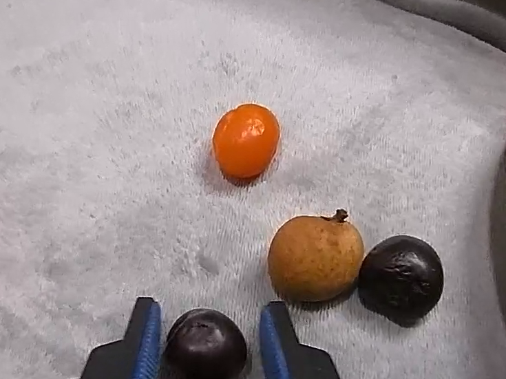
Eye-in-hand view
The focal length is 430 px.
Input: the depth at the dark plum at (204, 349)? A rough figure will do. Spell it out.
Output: eleven centimetres
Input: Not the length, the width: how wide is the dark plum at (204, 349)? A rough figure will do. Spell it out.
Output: two centimetres
